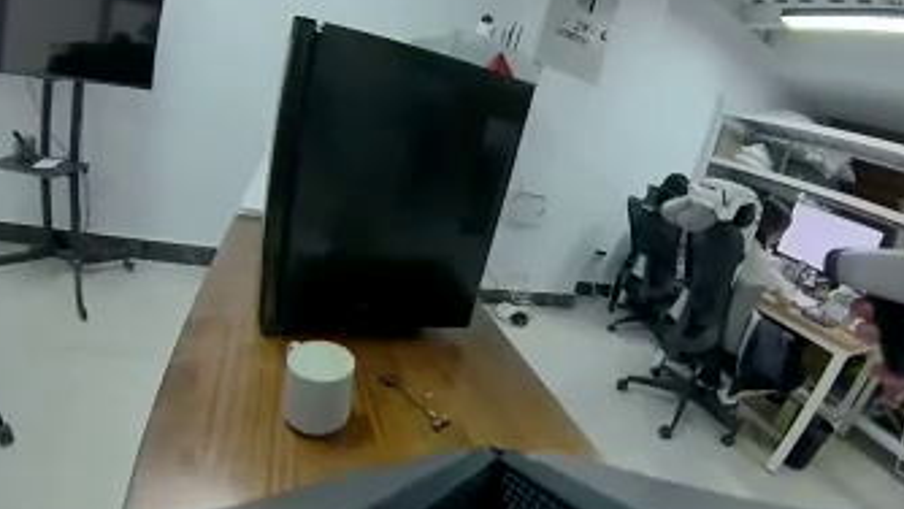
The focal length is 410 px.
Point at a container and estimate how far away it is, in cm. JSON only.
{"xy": [320, 388], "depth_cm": 43.2}
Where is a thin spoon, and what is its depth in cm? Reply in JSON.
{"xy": [410, 396], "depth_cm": 58.7}
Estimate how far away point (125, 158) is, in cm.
172.3
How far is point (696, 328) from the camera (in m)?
1.76
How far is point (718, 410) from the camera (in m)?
1.85
